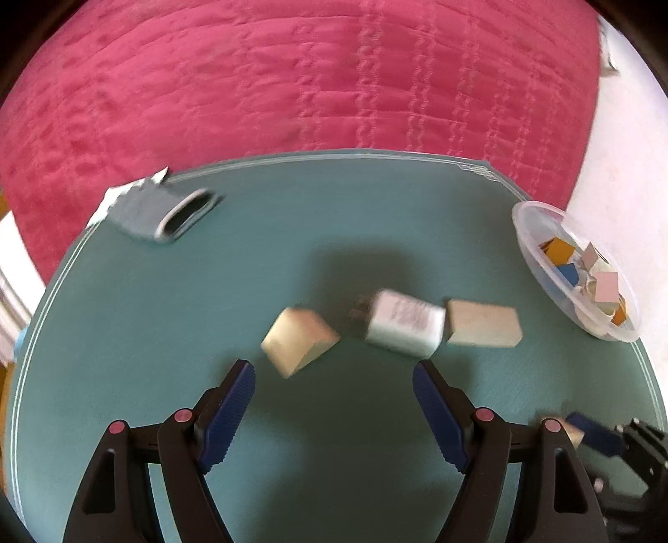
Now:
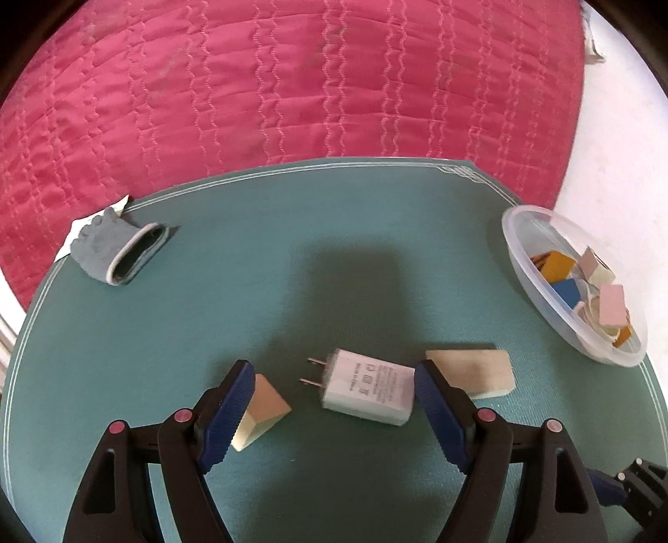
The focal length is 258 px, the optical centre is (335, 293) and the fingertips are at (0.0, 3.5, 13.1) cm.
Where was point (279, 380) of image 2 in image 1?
[327, 315]
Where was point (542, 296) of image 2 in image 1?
[547, 274]
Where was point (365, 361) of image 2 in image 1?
[404, 298]
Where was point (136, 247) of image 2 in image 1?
[185, 209]
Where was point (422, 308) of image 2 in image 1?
[440, 280]
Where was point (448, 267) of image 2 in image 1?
[465, 246]
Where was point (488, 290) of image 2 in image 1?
[499, 267]
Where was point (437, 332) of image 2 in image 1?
[454, 295]
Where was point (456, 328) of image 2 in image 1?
[469, 296]
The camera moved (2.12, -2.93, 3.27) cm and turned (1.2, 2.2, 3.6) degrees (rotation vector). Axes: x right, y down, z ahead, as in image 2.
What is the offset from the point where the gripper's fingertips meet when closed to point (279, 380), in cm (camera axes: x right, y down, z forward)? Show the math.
Same point in image 1: (327, 315)
Lens distortion: small
Corrected for the turn = (327, 315) rotated by (-1.2, -2.2, -3.6) degrees = (319, 321)
Shift in y = 321 - 380 = -59 px
Pixels from centre = 321 - 293 = 28 px
Depth = (focal length · move down - pixels from centre · move ahead) / shift = (258 · (-2.93) - 28 · 3.27) / (-59) = (-755.94 - 91.56) / (-59) = -847.5 / (-59) = 14.4 cm
Right of the camera ≈ -3.4 cm
Down from the camera ≈ 5.1 cm
Offset = (right, down, depth) - fingertips = (-3.4, 5.1, 14.4) - (0.0, 3.5, 13.1) = (-3.4, 1.6, 1.3) cm
Between the fingers? no
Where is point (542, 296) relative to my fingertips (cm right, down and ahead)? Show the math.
Same point in image 1: (547, 274)
Lens distortion: too large to triangulate
Depth ≈ 14.6 cm
Right of the camera ≈ 15.4 cm
Down from the camera ≈ 0.2 cm
Offset = (right, down, depth) - fingertips = (15.4, 0.2, 14.6) - (0.0, 3.5, 13.1) = (15.4, -3.3, 1.5) cm
Between the fingers? no
